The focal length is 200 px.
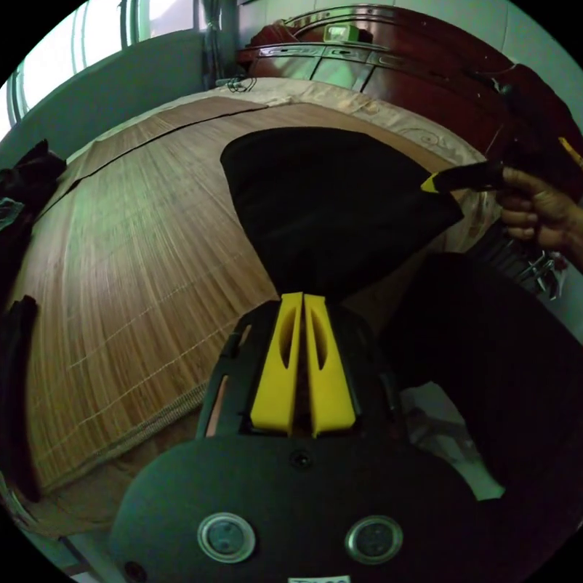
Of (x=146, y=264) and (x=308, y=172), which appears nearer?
(x=146, y=264)

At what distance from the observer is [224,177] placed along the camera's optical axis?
12.98 inches

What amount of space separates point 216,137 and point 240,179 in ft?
1.112

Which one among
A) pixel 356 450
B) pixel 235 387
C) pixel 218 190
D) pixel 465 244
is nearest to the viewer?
pixel 356 450

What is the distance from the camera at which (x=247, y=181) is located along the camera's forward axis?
26.3cm

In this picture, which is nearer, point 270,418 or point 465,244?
point 270,418

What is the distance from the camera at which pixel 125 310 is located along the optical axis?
19.4 cm

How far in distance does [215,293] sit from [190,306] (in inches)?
1.18

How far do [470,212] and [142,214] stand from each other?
0.716 metres

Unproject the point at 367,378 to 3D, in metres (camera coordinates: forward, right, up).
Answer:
(0.071, 0.029, -0.033)

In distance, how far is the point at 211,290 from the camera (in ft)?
0.684

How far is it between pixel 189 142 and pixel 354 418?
2.197 ft

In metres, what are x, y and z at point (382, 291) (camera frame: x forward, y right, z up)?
(0.239, 0.112, 0.000)

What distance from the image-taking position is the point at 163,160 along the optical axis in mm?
392

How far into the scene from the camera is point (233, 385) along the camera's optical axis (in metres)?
0.070

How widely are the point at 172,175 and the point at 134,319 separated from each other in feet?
1.043

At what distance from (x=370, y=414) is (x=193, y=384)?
0.157 metres

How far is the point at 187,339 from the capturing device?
0.180m

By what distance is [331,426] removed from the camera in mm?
58

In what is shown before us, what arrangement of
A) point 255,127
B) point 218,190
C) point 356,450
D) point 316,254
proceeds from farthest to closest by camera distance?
point 255,127, point 218,190, point 316,254, point 356,450

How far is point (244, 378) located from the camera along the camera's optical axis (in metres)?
0.072

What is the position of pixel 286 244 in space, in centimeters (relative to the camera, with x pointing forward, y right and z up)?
(21.3, -0.5, 4.9)

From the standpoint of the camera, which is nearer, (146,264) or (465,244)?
(146,264)
